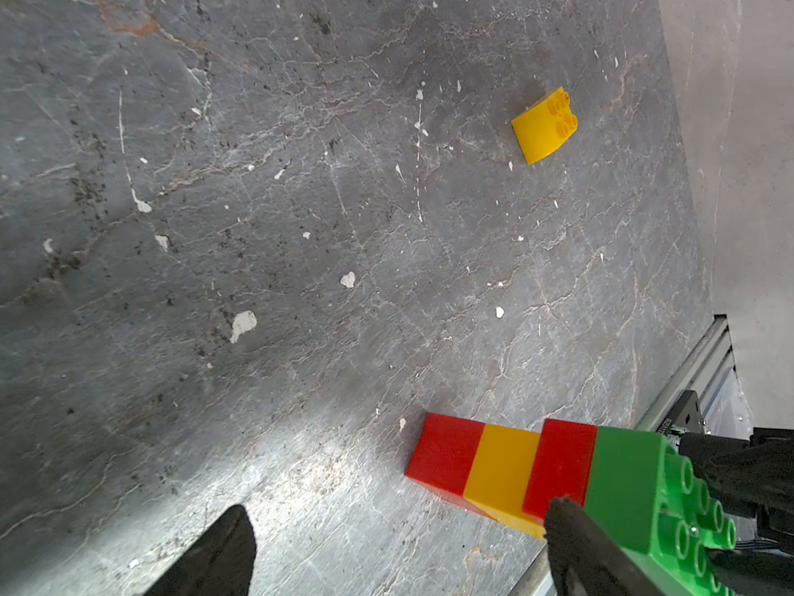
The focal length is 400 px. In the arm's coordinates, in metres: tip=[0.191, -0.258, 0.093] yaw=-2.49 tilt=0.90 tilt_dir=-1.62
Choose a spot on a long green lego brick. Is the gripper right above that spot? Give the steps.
Long green lego brick: pixel (652, 506)
Where the gripper would land: (273, 473)
Error right in the image ≈ 0.065 m
Error up in the image ≈ 0.001 m
Image right, in the arm's axes = (cos(yaw), sin(yaw)) = (cos(-2.49), sin(-2.49)) = (-0.795, -0.606)
Image up, in the arm's axes = (-sin(yaw), cos(yaw)) = (0.606, -0.795)
Move = error right · image right + error up · image up = 0.065 · (-0.795, -0.606) + 0.001 · (0.606, -0.795) = (-0.051, -0.040) m
Goal = tip + move = (0.191, -0.258) + (-0.051, -0.040) = (0.140, -0.298) m
Distance to move = √((-0.051)² + (-0.040)²) = 0.065 m
Lined up (within 0.02 m)? 0.065 ≥ 0.02, so no
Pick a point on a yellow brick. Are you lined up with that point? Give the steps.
Yellow brick: pixel (505, 456)
Where the gripper would land: (273, 473)
Error right in the image ≈ 0.075 m
Error up in the image ≈ 0.004 m
Image right, in the arm's axes = (cos(yaw), sin(yaw)) = (cos(-2.49), sin(-2.49)) = (-0.795, -0.606)
Image up, in the arm's axes = (-sin(yaw), cos(yaw)) = (0.606, -0.795)
Move = error right · image right + error up · image up = 0.075 · (-0.795, -0.606) + 0.004 · (0.606, -0.795) = (-0.057, -0.049) m
Goal = tip + move = (0.191, -0.258) + (-0.057, -0.049) = (0.134, -0.307) m
Distance to move = √((-0.057)² + (-0.049)²) = 0.075 m
Lined up (within 0.02 m)? 0.075 ≥ 0.02, so no
